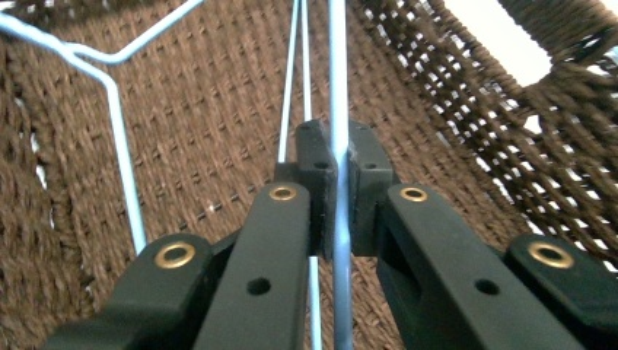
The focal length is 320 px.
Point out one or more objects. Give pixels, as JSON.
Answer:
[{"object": "thin blue hanger wire", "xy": [340, 88]}]

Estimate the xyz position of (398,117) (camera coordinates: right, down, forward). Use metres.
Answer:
(0.067, -0.042, 0.230)

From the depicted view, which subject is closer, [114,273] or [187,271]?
[187,271]

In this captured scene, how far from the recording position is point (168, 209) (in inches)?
7.15

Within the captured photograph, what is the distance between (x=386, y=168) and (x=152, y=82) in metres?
0.19

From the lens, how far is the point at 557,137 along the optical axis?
0.556ft

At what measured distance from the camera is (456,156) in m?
0.23

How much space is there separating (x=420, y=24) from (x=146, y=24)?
0.19 metres

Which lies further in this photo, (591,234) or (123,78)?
(123,78)

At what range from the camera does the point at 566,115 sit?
163mm

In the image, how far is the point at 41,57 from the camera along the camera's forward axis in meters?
0.20

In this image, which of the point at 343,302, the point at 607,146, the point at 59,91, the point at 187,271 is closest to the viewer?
the point at 187,271

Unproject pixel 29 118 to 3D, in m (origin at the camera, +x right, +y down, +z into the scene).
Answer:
(-0.164, -0.033, 0.185)

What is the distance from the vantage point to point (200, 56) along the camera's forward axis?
22.3 centimetres

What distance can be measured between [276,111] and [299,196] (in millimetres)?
147

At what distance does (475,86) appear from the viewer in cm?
19.6

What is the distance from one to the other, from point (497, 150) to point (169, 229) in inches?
8.10

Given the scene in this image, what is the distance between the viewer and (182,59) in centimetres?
22.0
